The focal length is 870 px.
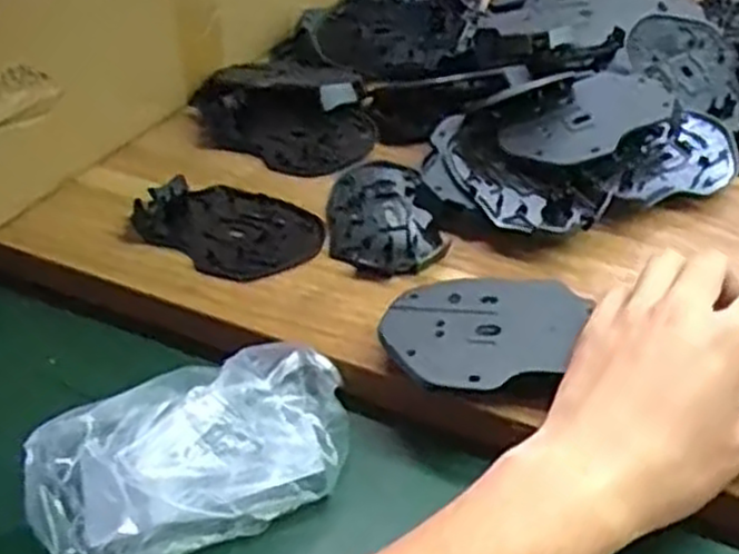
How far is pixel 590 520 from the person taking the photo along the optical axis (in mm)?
317

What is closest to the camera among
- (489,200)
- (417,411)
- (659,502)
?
(659,502)

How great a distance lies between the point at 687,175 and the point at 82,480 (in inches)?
15.40

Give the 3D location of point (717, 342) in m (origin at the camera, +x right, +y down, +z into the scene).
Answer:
(0.144, 0.027, 0.346)

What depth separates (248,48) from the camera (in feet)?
2.34

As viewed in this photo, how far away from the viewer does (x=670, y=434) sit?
0.33 m

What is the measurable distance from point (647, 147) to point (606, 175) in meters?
0.04

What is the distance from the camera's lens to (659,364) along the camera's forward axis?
0.35 m

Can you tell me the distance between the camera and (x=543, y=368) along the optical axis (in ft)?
1.35

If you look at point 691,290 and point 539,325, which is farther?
point 539,325

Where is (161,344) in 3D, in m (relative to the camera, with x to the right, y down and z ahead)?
(-0.119, 0.039, 0.509)

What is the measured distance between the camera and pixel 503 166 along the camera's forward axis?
54.1 centimetres

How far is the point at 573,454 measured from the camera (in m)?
0.33

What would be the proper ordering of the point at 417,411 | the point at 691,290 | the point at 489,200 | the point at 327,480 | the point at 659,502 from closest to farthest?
the point at 659,502
the point at 691,290
the point at 327,480
the point at 417,411
the point at 489,200

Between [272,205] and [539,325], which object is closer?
[539,325]

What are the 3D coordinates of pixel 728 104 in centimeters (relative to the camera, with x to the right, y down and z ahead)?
(24.8, -12.0, 58.4)

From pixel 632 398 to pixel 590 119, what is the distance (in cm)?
25.5

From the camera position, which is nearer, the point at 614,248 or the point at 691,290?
the point at 691,290

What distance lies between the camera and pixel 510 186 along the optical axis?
52.8 centimetres

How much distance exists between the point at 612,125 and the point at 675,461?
0.886 ft

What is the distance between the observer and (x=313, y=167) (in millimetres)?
587

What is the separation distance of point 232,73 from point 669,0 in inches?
14.63

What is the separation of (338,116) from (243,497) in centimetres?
30.6
